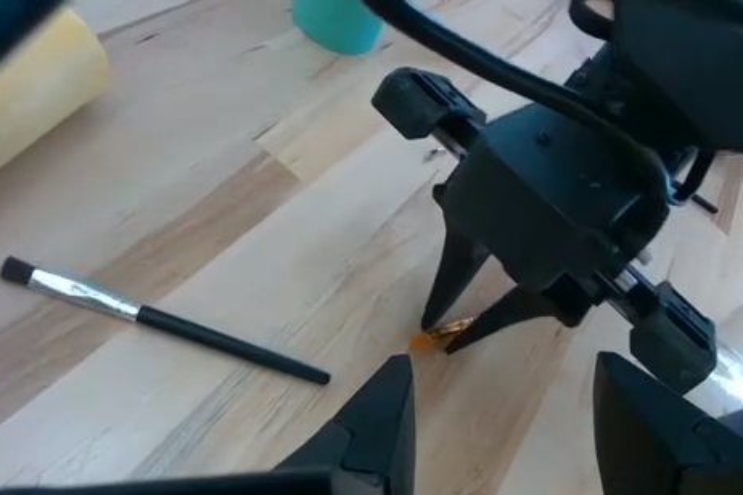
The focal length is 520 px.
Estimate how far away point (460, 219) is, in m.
0.186
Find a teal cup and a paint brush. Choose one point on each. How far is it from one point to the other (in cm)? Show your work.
Teal cup: pixel (327, 29), depth: about 33.0 cm
Paint brush: pixel (52, 283), depth: about 20.7 cm
Difference in the image plane: about 18.4 cm
Depth difference = 33.0 - 20.7 = 12.3 cm
Distance = sqrt(difference in the image plane^2 + depth difference^2) = sqrt(18.4^2 + 12.3^2) = 22.1 cm
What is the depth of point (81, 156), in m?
0.237
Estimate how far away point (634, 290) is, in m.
0.229
